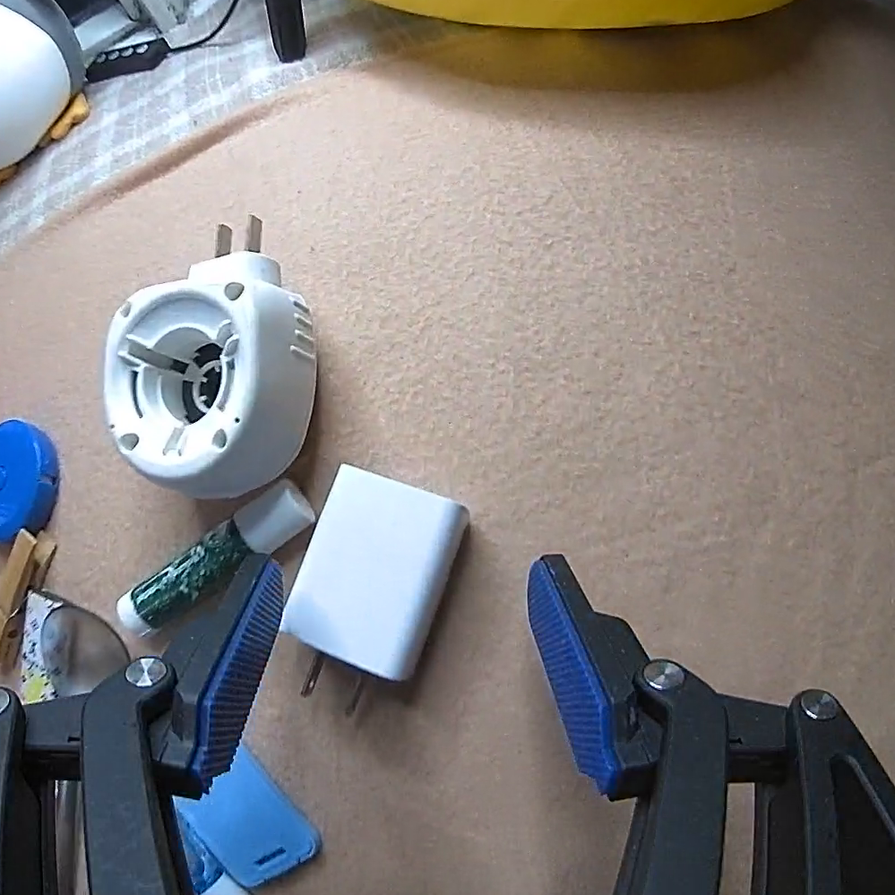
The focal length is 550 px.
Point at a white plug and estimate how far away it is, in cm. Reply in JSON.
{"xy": [382, 547], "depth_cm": 13.3}
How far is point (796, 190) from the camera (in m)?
0.16
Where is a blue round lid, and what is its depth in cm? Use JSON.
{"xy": [14, 471], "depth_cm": 17.7}
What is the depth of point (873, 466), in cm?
12.9
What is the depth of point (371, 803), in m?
0.13
